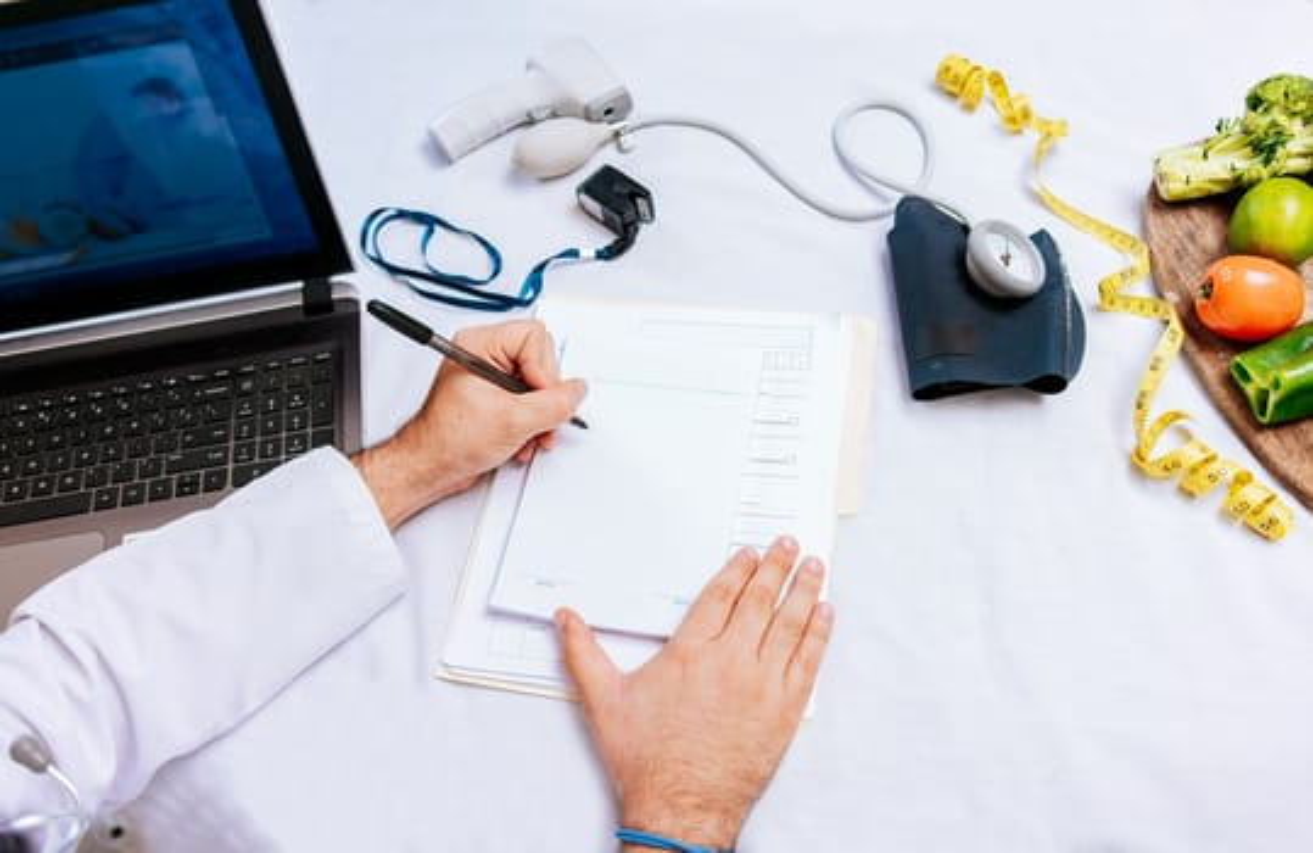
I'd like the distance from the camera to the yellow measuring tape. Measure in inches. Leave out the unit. 40.0
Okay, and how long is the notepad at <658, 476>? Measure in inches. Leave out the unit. 12.6
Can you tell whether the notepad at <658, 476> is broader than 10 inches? no
